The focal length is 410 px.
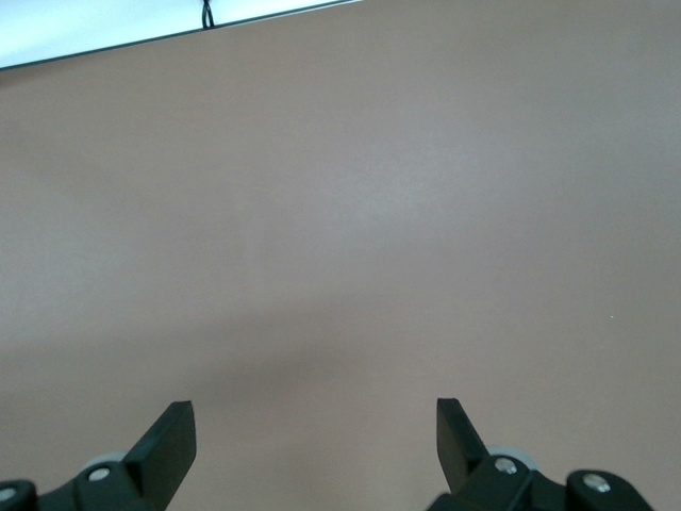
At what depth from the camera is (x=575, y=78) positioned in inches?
25.69

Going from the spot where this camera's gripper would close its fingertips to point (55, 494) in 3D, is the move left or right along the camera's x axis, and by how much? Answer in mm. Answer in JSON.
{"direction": "left", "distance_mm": 63}

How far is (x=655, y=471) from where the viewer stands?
683 mm

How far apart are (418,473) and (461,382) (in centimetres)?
17.0

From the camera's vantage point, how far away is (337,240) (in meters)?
0.67

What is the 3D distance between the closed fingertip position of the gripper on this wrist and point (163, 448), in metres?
0.06

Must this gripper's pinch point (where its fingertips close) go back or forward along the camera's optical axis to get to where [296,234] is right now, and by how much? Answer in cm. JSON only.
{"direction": "forward", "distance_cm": 50.9}

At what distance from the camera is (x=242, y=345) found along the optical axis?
68.4 cm

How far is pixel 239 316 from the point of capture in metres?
0.68

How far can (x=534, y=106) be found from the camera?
656mm

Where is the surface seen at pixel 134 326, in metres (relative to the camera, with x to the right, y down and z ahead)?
(-0.349, 0.116, 0.685)

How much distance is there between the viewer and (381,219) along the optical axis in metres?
0.67

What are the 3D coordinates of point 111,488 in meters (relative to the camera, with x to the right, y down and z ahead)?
(-0.056, 0.056, 0.099)

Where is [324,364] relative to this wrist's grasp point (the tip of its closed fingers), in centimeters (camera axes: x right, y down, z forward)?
(-2.1, 11.9, 52.0)

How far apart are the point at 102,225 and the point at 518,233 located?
0.68 m

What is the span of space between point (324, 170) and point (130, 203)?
32.4cm

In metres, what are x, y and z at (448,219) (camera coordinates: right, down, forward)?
(0.171, -0.061, 0.668)

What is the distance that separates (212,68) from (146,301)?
1.303ft

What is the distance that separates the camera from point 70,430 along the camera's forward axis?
695 mm

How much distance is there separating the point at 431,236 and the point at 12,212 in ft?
2.28

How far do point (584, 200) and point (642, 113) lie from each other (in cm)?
16.5

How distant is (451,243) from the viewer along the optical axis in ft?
2.20
